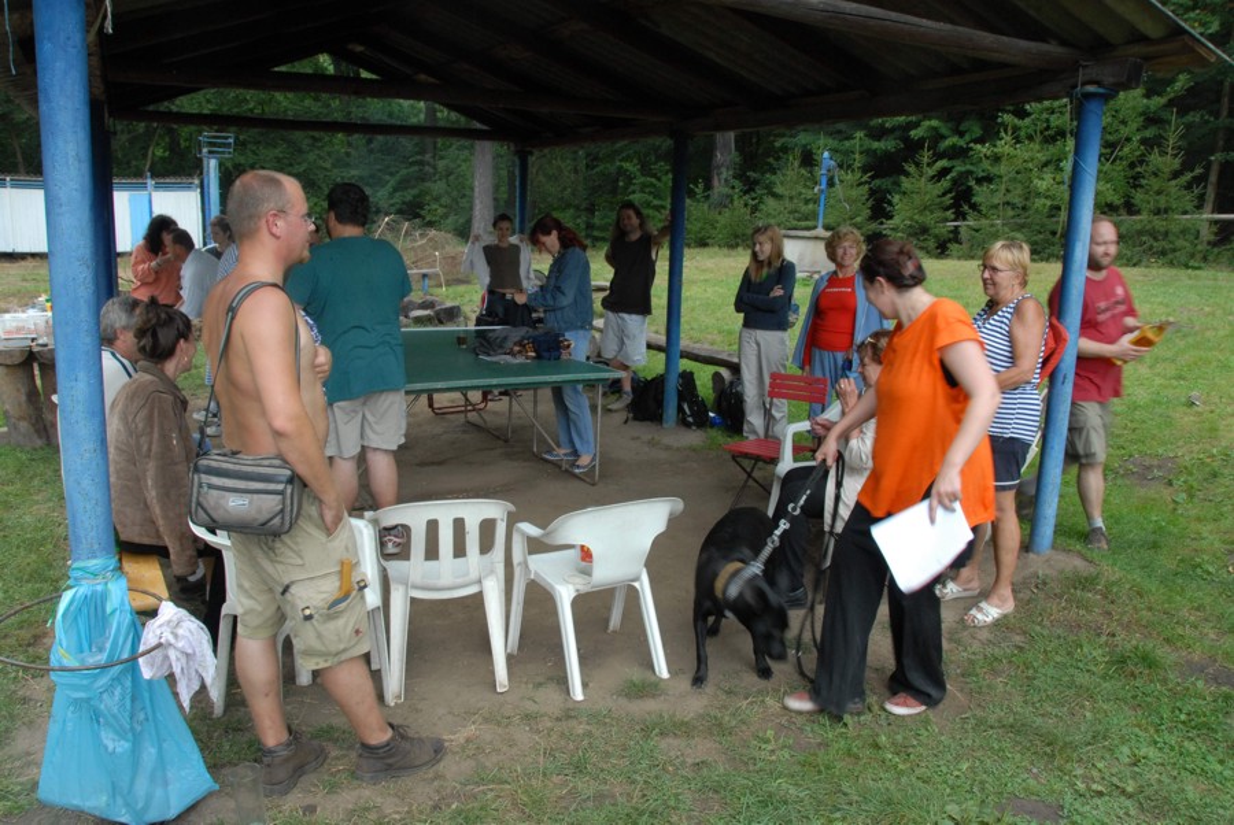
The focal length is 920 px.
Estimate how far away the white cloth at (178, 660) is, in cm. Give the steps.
Endpoints: (185, 609), (185, 712)
Actual span ≈ 27.9 cm
Apparent span = 712 − 609 = 103 px
Depth = focal length × actual span / apparent span = 920 × 27.9 / 103 = 249.2 cm
